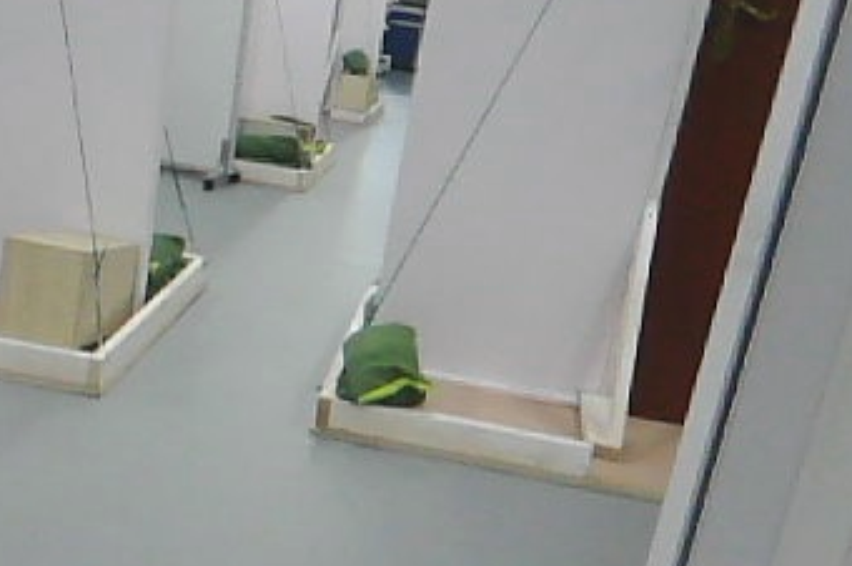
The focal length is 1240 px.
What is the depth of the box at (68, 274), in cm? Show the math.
Real size ≈ 25.9 cm
Opposite edges: (60, 343), (74, 234)
Apparent size = √((74 − 60)² + (343 − 234)²) = 110 px
Depth = focal length × real size ÷ apparent size = 1240 × 25.9 ÷ 110 = 292.0 cm
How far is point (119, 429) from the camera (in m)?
2.699
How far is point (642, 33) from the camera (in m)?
2.934
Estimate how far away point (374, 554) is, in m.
2.298
